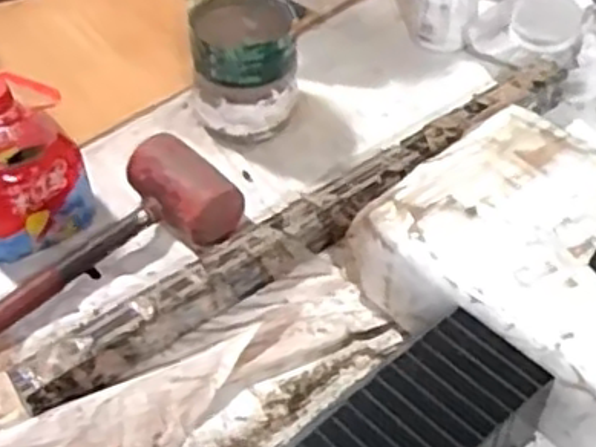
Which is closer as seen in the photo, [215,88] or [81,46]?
[215,88]

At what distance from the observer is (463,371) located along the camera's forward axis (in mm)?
631

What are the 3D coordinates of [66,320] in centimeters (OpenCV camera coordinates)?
(-19.7, 8.3, 77.2)

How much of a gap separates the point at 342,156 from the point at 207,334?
0.814 feet

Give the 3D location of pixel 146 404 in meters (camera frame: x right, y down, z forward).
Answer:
(-0.119, 0.142, 0.703)

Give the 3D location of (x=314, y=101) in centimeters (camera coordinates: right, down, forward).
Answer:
(1.7, -12.3, 94.1)

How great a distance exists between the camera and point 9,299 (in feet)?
2.505

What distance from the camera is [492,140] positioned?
75.9 cm

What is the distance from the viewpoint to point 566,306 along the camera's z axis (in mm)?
646

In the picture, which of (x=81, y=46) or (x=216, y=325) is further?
(x=81, y=46)

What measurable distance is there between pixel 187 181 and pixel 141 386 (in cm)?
18.9

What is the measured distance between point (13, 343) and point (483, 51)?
56.0 cm

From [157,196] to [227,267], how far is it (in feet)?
0.354

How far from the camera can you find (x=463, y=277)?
67.4cm

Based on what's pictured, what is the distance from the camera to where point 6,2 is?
3.413 ft

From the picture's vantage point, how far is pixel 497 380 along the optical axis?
24.60 inches

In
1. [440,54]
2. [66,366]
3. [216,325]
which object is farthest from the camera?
[440,54]

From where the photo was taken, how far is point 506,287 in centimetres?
66.4

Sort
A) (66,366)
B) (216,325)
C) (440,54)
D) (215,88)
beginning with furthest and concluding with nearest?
(440,54)
(215,88)
(216,325)
(66,366)

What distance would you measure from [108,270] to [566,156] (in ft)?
1.313

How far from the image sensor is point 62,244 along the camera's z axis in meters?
0.827

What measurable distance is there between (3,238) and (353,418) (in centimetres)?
35.7
